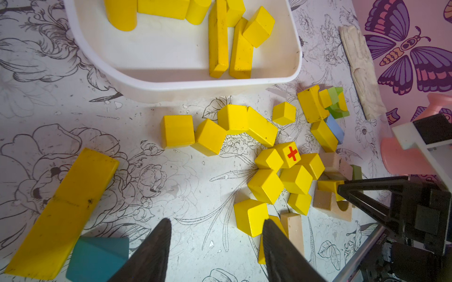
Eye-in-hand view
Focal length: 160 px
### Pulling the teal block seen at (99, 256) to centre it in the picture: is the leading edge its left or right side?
Right

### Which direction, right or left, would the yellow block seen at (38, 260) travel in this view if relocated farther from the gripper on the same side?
Left

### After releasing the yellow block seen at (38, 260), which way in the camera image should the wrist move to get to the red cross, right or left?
Right

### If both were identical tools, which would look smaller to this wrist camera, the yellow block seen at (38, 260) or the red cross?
The red cross

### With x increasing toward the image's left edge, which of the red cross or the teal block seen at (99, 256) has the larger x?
The teal block

